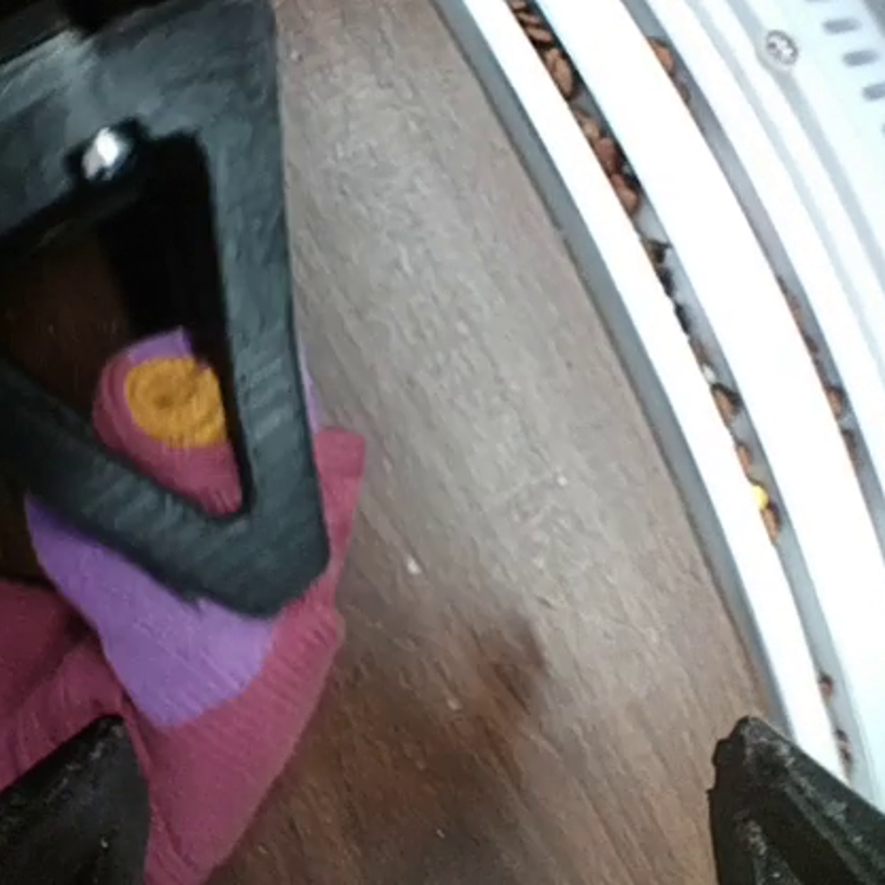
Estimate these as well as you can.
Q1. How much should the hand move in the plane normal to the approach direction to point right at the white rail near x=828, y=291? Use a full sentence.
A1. The alignment correction needed for the white rail near x=828, y=291 in the tool frame is 9.5 centimeters right and 4.7 centimeters up.

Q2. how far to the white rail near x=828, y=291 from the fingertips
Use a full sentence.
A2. The white rail near x=828, y=291 sits 13.7 centimeters from the gripper's fingertips.

